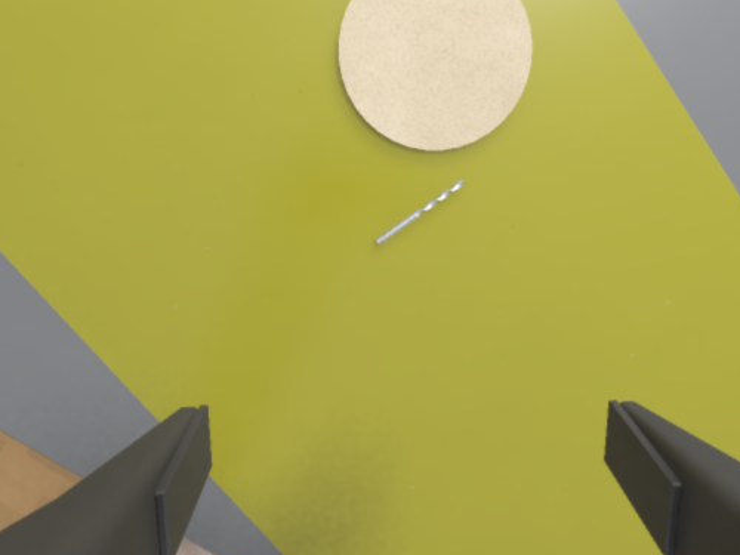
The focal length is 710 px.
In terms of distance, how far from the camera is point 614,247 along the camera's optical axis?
1.314 feet

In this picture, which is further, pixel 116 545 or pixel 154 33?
pixel 154 33

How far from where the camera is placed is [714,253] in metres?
0.404

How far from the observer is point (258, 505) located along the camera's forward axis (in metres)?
0.429

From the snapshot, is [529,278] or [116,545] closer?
[116,545]

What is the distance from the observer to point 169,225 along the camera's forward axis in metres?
0.387

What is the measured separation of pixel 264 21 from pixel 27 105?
129mm

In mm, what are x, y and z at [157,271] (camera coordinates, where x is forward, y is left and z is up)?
(393, 116, 3)

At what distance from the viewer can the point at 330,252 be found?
15.52 inches

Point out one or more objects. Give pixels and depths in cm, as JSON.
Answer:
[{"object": "coaster", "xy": [435, 49], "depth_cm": 36.7}]

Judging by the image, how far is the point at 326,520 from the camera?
434 millimetres

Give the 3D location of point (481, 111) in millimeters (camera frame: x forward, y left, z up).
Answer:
(375, -60, 88)

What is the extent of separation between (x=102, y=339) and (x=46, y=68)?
14.6 centimetres

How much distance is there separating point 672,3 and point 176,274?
304mm

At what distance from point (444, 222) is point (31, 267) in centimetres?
22.5

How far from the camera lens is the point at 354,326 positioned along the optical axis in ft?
1.329

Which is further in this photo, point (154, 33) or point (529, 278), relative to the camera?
point (529, 278)

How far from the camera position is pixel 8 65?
1.195ft
